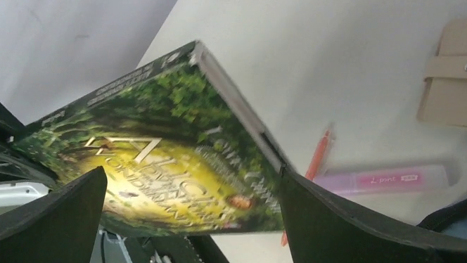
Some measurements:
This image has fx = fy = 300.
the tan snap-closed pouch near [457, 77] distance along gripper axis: 13.4 cm
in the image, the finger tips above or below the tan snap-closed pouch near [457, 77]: below
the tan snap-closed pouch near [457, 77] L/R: right
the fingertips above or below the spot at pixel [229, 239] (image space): above
